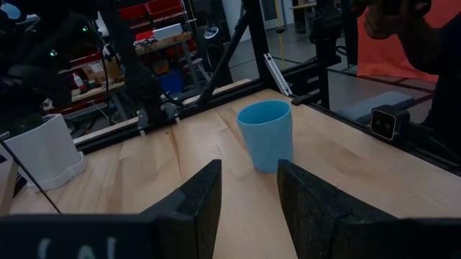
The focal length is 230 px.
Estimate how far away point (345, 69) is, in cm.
334.2
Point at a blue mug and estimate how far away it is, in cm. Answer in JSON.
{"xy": [266, 134], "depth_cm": 34.5}
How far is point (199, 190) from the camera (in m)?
0.074
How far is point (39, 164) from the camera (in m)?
0.504
